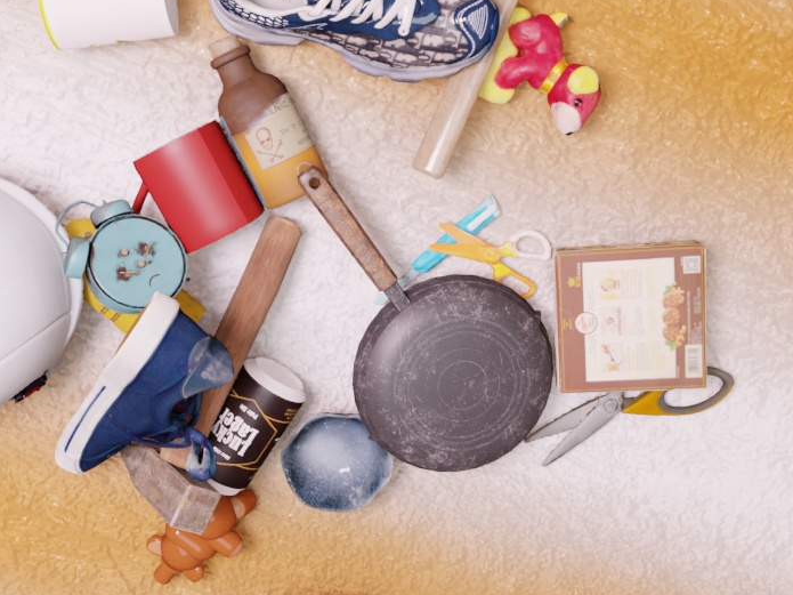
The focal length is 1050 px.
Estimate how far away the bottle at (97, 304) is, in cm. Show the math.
Opposite edges: (62, 224), (199, 322)
Physical size parallel to the image plane ~ 16.1 cm
Size in pixels = sqrt((199 - 62)**2 + (322 - 224)**2) = 168 px
Depth = focal length * physical size / size in pixels = 1050 * 16.1 / 168 = 100.6 cm
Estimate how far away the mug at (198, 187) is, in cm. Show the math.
Opposite edges: (174, 139), (225, 236)
Physical size parallel to the image plane ~ 10.2 cm
Size in pixels = sqrt((225 - 174)**2 + (236 - 139)**2) = 110 px
Depth = focal length * physical size / size in pixels = 1050 * 10.2 / 110 = 97.4 cm
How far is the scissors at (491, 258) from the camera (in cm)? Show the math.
Opposite edges: (432, 243), (532, 296)
Physical size parallel to the image plane ~ 11.1 cm
Size in pixels = sqrt((532 - 432)**2 + (296 - 243)**2) = 113 px
Depth = focal length * physical size / size in pixels = 1050 * 11.1 / 113 = 103.1 cm
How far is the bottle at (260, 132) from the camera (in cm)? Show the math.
Opposite edges: (220, 39), (302, 196)
Physical size parallel to the image plane ~ 16.3 cm
Size in pixels = sqrt((302 - 220)**2 + (196 - 39)**2) = 177 px
Depth = focal length * physical size / size in pixels = 1050 * 16.3 / 177 = 96.7 cm
